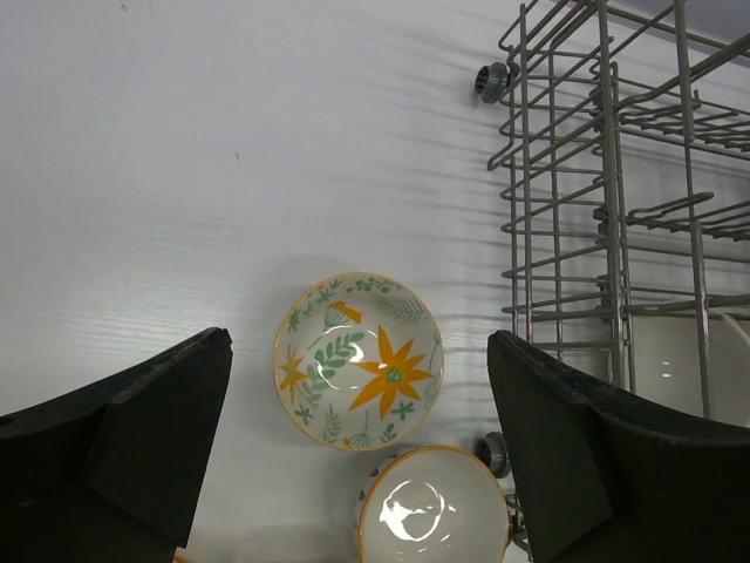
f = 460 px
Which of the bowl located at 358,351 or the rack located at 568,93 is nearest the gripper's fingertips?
the bowl
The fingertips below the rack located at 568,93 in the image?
yes
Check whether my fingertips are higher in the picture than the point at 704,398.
yes
